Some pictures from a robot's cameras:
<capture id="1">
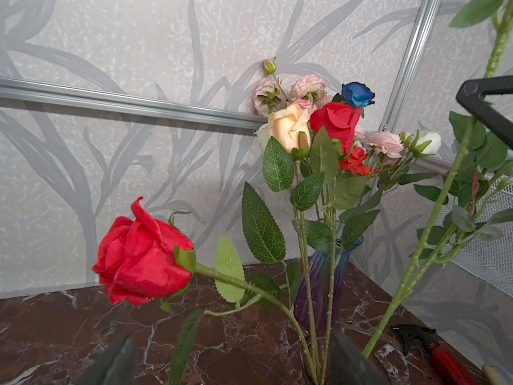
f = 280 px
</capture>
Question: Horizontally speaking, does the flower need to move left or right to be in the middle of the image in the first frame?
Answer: right

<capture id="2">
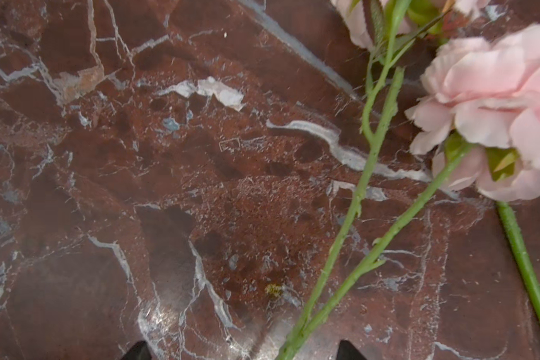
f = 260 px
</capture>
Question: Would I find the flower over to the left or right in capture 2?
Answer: right

